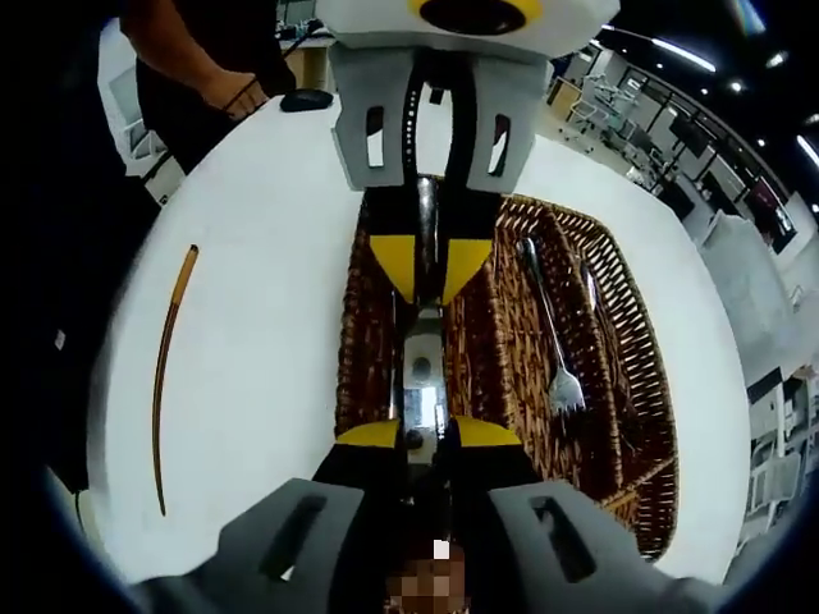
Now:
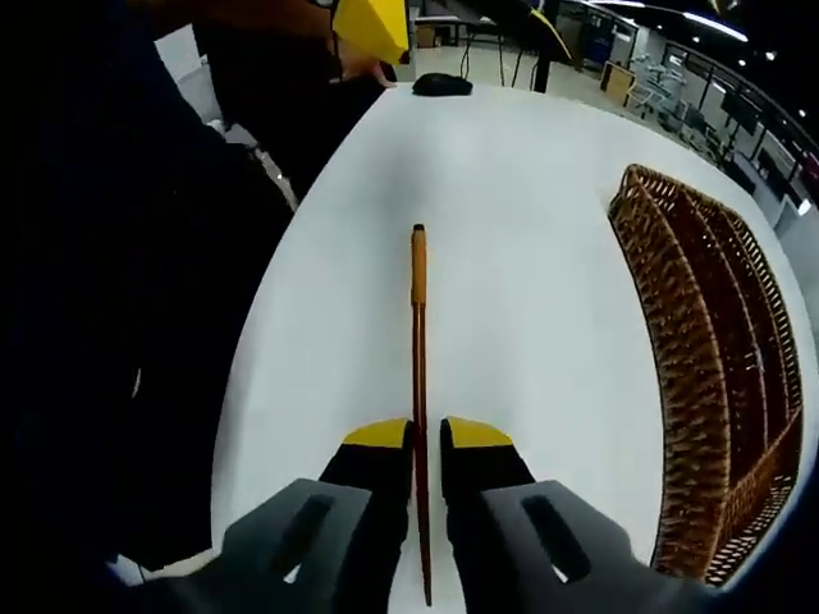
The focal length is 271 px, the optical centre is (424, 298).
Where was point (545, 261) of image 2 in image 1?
[266, 274]
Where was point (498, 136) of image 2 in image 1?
[311, 153]
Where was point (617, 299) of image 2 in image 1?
[322, 310]
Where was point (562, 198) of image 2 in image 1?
[323, 212]
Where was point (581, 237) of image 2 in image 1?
[316, 249]
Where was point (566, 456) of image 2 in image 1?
[234, 431]
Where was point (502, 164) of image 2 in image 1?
[289, 183]
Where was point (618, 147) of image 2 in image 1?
hidden
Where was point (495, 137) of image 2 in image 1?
[307, 154]
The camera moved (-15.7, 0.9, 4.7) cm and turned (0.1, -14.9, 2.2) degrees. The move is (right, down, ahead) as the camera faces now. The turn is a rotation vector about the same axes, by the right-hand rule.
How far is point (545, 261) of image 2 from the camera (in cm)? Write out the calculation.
In image 1: (266, 274)
Lens distortion: too large to triangulate
Depth ≈ 17.0 cm
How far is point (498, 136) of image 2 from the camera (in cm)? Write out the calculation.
In image 1: (311, 153)
Lens distortion: too large to triangulate
Depth ≈ 26.5 cm
